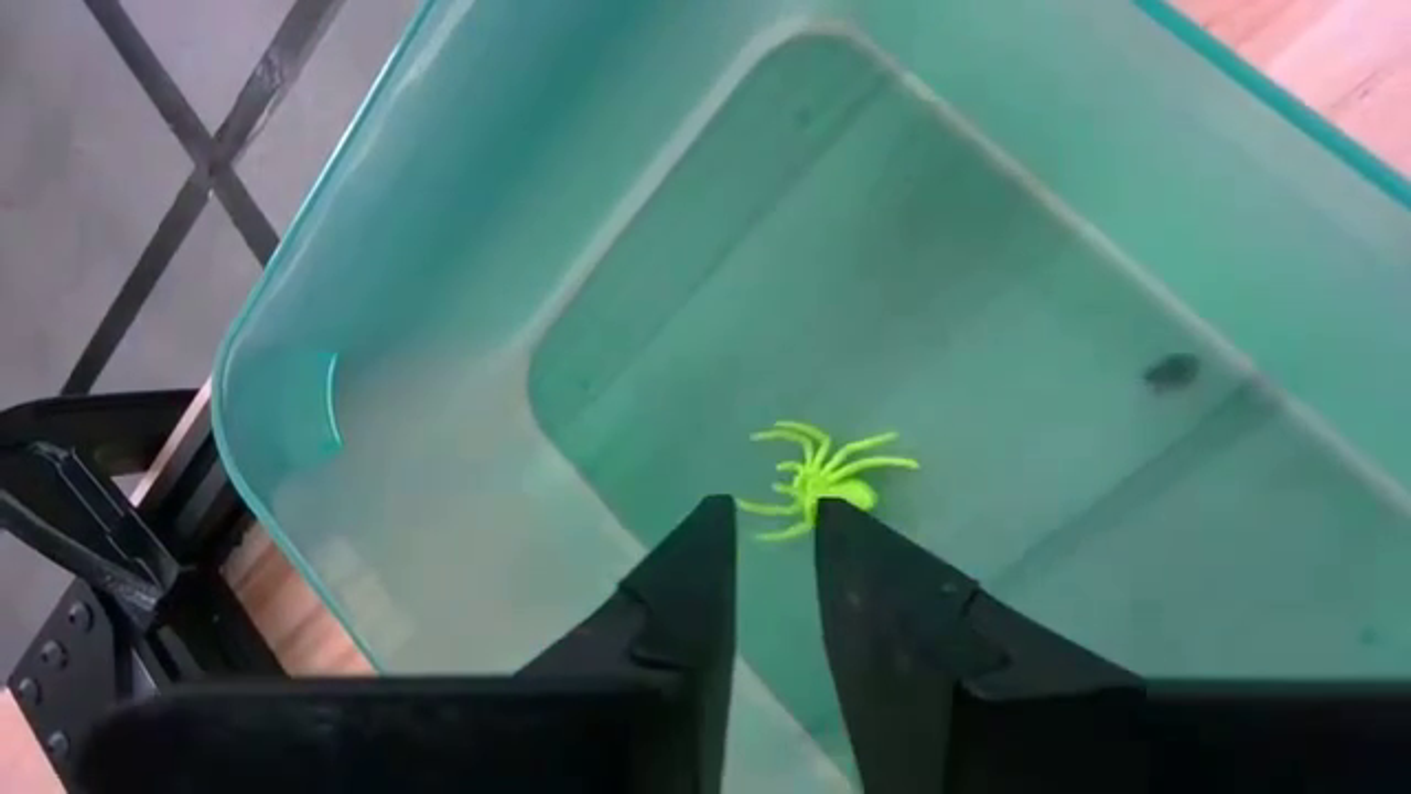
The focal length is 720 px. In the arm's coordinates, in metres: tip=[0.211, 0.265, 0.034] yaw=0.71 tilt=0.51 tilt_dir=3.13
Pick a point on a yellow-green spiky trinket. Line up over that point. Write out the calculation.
Yellow-green spiky trinket: at (827, 468)
Where the gripper would land: (831, 496)
Error right in the image ≈ -0.001 m
Error up in the image ≈ 0.006 m
Image right, in the arm's axes = (cos(yaw), sin(yaw)) = (cos(0.71), sin(0.71)) = (0.758, 0.652)
Image up, in the arm's axes = (-sin(yaw), cos(yaw)) = (-0.652, 0.758)
Move = error right × image right + error up × image up = -0.001 × (0.758, 0.652) + 0.006 × (-0.652, 0.758) = (-0.005, 0.004) m
Goal = tip + move = (0.211, 0.265) + (-0.005, 0.004) = (0.206, 0.269) m
Distance to move = √((-0.005)² + 0.004²) = 0.006 m
Lined up before moving (within 0.02 m)? 0.006 < 0.02, so yes
